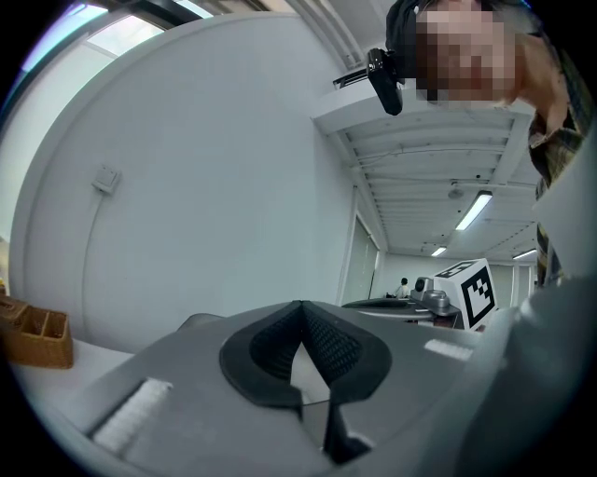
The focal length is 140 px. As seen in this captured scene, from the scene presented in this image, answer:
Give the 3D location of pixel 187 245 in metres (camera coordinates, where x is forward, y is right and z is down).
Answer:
(0.457, -0.428, 0.040)

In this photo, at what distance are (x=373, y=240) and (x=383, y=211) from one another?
50.39 inches

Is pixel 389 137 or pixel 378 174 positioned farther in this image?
pixel 378 174

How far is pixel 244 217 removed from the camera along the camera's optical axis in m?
0.642

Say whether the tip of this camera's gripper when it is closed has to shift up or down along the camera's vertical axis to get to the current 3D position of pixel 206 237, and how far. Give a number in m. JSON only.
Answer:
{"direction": "up", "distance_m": 0.046}

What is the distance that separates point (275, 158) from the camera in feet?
2.486

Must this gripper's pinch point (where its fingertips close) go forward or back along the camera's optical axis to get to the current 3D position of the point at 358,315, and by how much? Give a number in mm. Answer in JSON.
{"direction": "back", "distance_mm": 29}

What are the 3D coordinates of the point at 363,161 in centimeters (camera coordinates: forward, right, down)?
(158.6, 81.5, -94.3)

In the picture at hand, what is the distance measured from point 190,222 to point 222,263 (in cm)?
21.8

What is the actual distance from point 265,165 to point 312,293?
1027 millimetres

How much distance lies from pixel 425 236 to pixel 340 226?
10.158 ft

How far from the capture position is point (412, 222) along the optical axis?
8.346ft

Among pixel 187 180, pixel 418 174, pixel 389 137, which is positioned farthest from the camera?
pixel 418 174

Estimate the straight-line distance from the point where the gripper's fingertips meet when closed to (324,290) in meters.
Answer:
1.297

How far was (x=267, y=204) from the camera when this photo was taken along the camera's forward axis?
2.424 ft

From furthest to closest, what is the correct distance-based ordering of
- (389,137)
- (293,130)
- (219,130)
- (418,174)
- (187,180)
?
(418,174), (389,137), (293,130), (219,130), (187,180)

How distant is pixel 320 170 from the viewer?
113.6 centimetres

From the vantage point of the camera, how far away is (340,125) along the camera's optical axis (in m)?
1.003

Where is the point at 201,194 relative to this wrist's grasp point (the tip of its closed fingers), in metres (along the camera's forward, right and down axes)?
(0.374, -0.401, -0.218)

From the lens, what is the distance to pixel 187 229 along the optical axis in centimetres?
45.2

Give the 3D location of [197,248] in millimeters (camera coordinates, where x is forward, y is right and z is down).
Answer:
(485, -405, 52)

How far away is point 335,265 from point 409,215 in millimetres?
2175

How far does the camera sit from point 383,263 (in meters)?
4.389

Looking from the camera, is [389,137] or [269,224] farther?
[389,137]

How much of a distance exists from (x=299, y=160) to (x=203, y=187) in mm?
672

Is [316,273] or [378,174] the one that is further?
[378,174]

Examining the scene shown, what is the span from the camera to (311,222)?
3.479 ft
